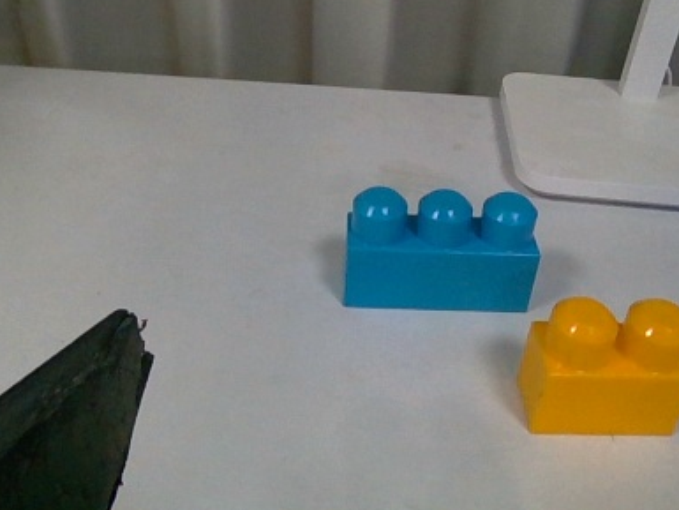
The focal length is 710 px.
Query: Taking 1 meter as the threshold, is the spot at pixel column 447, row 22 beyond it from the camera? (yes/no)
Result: no
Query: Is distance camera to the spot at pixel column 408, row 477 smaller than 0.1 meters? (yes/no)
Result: no
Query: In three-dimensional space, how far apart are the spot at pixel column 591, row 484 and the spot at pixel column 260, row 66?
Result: approx. 0.486 meters
